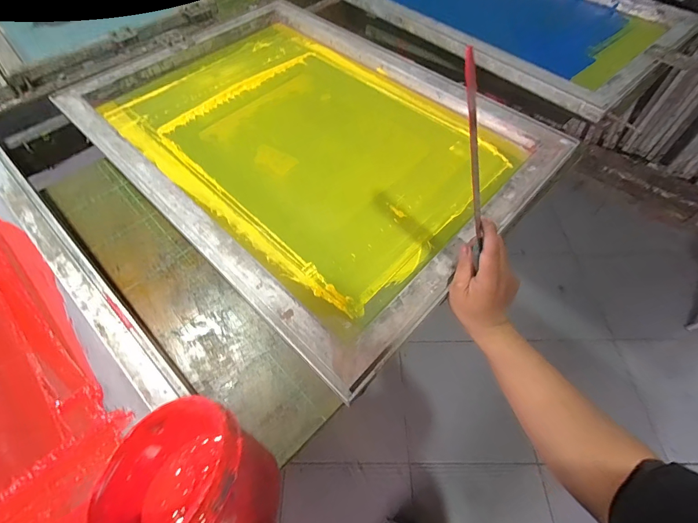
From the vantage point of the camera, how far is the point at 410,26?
0.766 m

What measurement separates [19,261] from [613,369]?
1.721m

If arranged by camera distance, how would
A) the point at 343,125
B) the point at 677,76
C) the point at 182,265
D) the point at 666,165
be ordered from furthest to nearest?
the point at 666,165, the point at 677,76, the point at 343,125, the point at 182,265

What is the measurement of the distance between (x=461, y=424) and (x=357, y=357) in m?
0.980

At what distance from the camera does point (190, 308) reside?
441mm

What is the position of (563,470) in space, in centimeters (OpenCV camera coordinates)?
(20.8, 20.3, 34.7)

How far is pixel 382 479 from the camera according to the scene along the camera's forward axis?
3.689 feet

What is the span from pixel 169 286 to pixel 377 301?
0.275 metres

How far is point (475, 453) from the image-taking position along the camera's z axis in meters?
1.126

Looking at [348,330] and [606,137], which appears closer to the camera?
[348,330]

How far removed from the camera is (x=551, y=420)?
0.355 m

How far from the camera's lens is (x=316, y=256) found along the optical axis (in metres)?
0.461

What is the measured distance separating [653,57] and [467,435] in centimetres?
108.7

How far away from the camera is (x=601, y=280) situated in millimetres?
1513

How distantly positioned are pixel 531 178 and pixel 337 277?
0.320 m

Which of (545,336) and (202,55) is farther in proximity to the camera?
(545,336)

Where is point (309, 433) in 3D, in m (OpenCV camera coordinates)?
(-0.041, 0.175, 0.360)

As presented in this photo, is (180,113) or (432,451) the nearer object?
(180,113)

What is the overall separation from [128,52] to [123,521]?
0.892m

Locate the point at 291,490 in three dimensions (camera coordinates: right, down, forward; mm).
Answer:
(-183, 718, 1108)

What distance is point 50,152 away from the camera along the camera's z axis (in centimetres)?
61.7

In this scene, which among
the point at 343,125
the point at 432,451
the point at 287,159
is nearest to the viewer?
the point at 287,159

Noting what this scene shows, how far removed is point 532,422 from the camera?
0.369m
